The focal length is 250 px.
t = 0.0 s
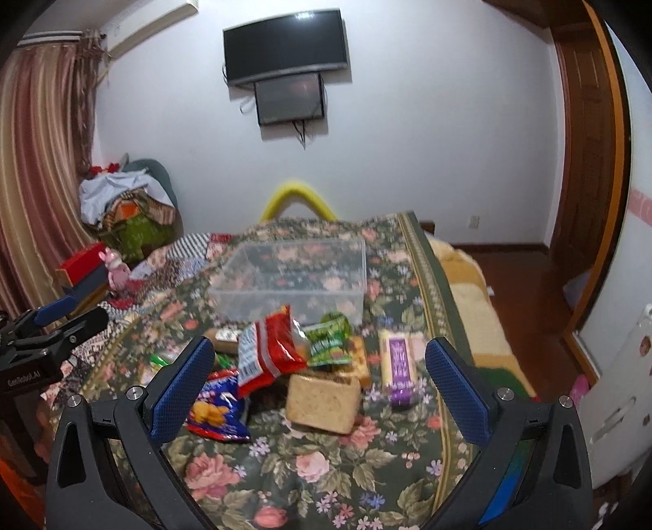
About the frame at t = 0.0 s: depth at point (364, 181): 1.51 m.
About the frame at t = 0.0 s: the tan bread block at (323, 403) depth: 0.24 m.
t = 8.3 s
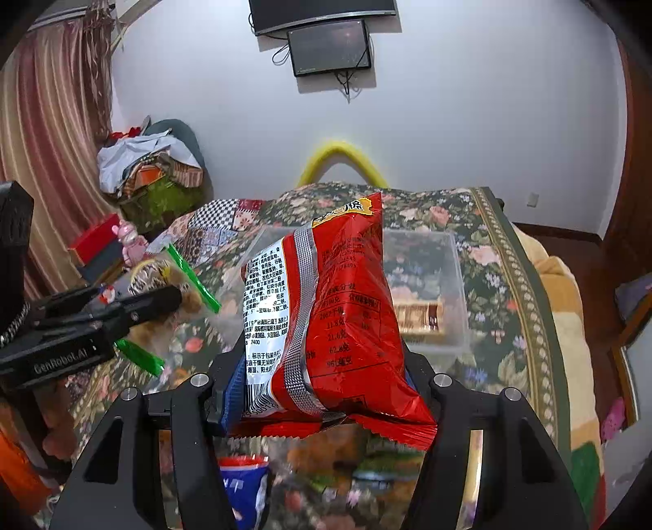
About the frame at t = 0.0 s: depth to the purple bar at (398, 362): 0.29 m.
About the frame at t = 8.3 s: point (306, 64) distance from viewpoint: 0.94 m.
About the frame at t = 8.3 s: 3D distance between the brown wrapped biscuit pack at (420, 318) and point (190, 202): 1.64 m.
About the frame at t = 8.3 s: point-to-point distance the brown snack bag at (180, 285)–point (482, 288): 0.35 m.
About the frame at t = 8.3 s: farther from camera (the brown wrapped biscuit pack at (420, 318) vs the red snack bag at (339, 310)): The brown wrapped biscuit pack.
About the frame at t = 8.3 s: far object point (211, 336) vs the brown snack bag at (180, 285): Point (211, 336).
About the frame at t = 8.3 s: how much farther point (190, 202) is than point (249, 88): 0.33 m.
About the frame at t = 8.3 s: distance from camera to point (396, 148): 1.22 m.
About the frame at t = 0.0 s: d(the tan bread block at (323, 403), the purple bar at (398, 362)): 0.11 m.
